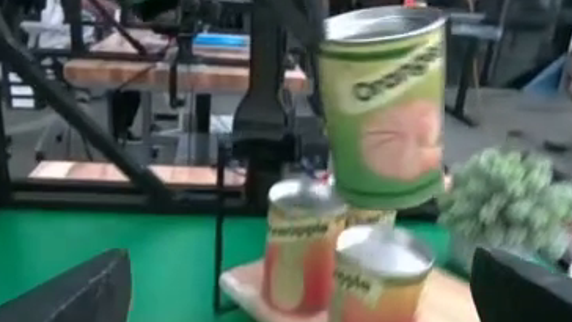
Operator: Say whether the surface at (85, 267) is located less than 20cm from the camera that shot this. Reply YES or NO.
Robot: YES
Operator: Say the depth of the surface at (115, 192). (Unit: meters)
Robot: I'd say 0.693m.
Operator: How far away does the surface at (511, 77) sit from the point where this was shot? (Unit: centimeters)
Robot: Estimated at 517.9cm.
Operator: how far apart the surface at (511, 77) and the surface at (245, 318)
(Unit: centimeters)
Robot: They're about 528.5cm apart.
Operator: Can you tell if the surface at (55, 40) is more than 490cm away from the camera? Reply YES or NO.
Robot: NO
